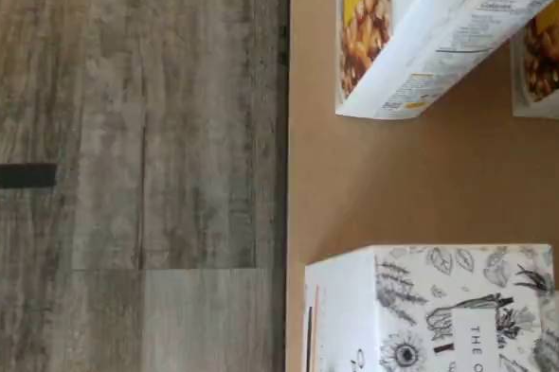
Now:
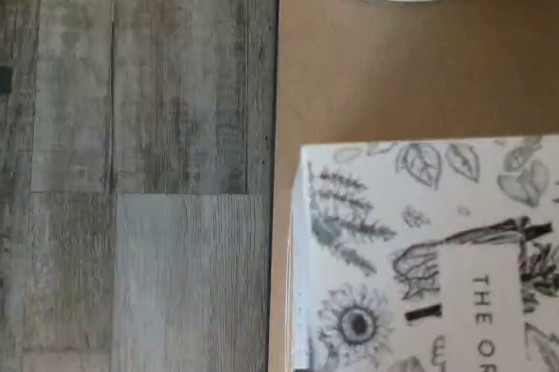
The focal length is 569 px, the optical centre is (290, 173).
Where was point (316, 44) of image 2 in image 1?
[319, 150]
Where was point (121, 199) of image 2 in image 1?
[149, 274]
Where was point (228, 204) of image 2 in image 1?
[240, 277]
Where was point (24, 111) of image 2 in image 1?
[66, 201]
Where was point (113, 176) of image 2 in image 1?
[142, 255]
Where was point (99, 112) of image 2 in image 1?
[131, 200]
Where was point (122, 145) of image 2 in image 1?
[150, 228]
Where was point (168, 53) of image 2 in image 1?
[189, 152]
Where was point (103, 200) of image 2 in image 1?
[134, 275]
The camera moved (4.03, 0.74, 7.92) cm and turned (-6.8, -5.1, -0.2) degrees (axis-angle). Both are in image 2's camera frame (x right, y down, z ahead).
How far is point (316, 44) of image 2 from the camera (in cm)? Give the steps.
Same point in image 1: (319, 150)
Lens distortion: small
With the camera's turn undone = (319, 150) rotated by (6.8, 5.1, 0.2) degrees = (371, 81)
Parallax in x = 371 - 316 = 55 px
Pixels from centre = 371 - 290 = 81 px
Depth = (focal length * move right - pixels from centre * move ahead) / parallax = (569 * 4.03 - 81 * 7.92) / 55 = (2293.07 - 641.52) / 55 = 1651.55 / 55 = 30.0 cm
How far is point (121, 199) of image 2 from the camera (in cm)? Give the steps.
Same point in image 1: (149, 274)
Lens distortion: small
With the camera's turn undone = (149, 274) rotated by (6.8, 5.1, 0.2) degrees = (203, 204)
Parallax in x = 203 - 121 = 82 px
Pixels from centre = 203 - 290 = -87 px
Depth = (focal length * move right - pixels from centre * move ahead) / parallax = (569 * 4.03 - (-87) * 7.92) / 82 = (2293.07 - (-689.04)) / 82 = 2982.11 / 82 = 36.4 cm
